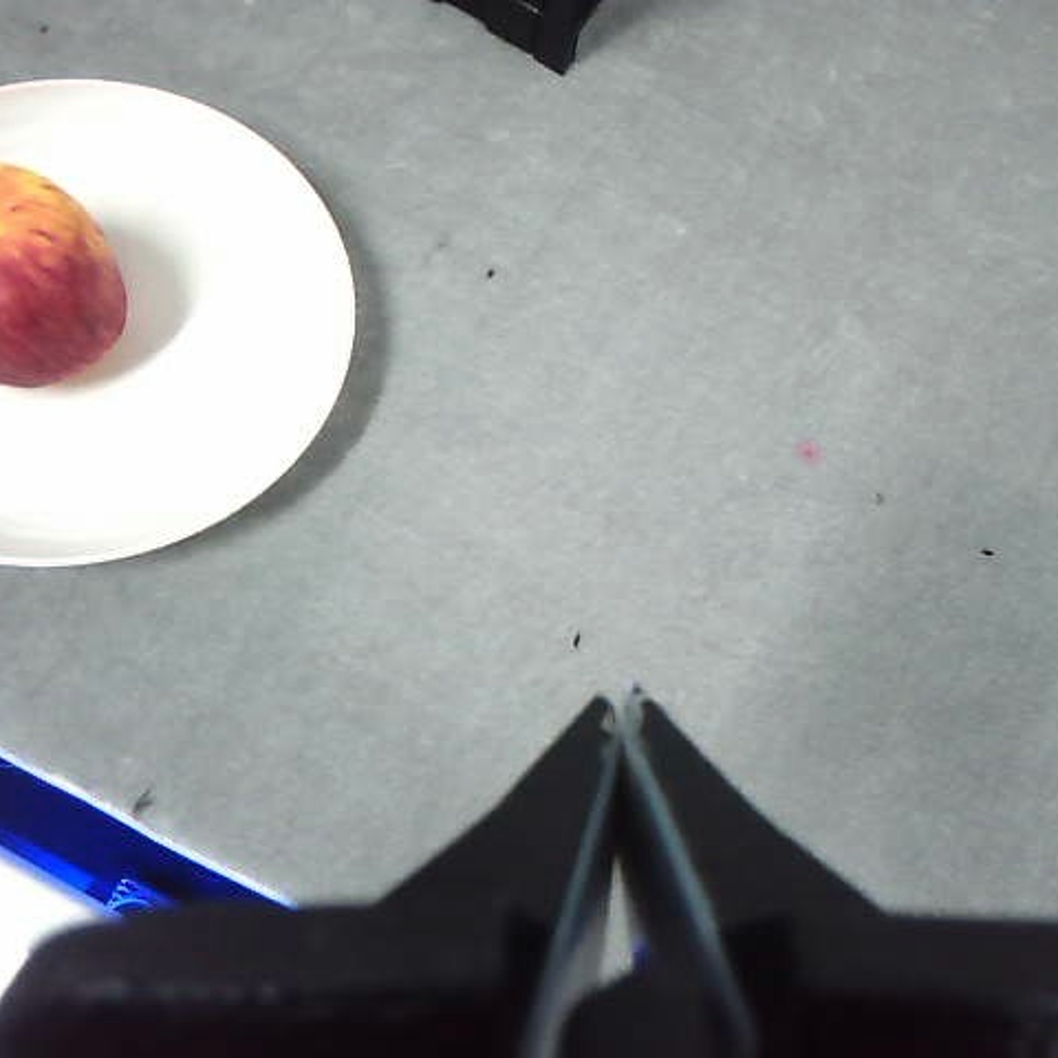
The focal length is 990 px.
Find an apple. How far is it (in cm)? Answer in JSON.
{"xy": [14, 281], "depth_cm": 32.5}
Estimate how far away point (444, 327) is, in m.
0.421
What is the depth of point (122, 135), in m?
0.418
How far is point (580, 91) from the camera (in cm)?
46.8
